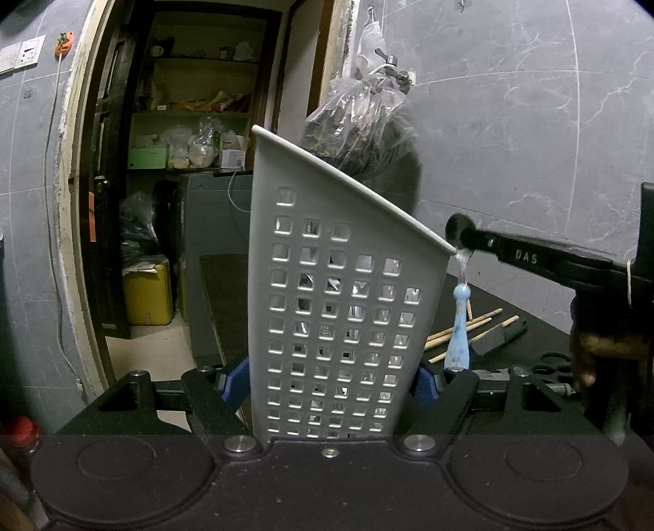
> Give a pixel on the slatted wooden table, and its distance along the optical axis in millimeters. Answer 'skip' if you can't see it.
skip
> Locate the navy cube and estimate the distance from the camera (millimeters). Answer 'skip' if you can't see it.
skip
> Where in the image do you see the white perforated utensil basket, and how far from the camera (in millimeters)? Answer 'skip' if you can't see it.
<339, 294>, 100 mm
